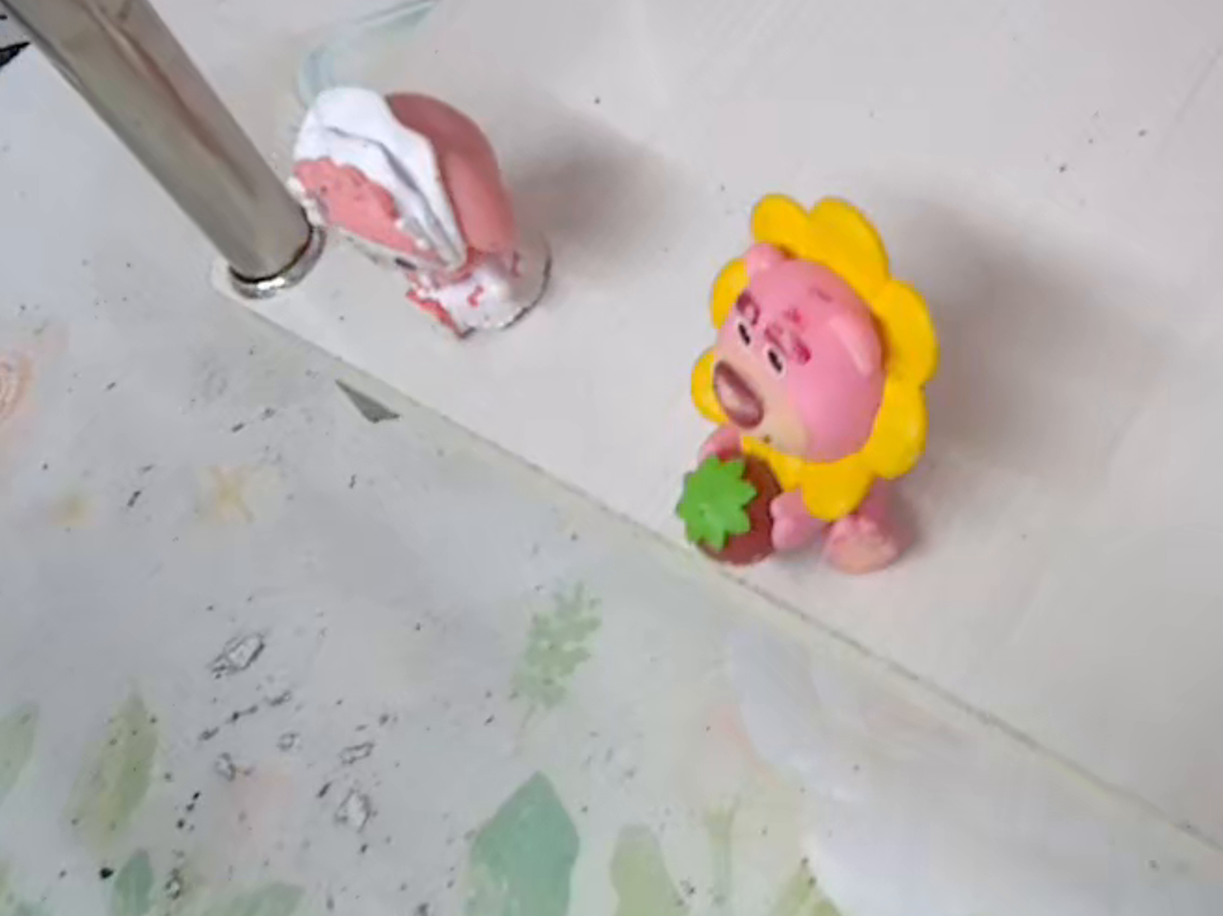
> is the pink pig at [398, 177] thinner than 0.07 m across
yes
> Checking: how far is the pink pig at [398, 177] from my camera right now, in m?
0.274 m
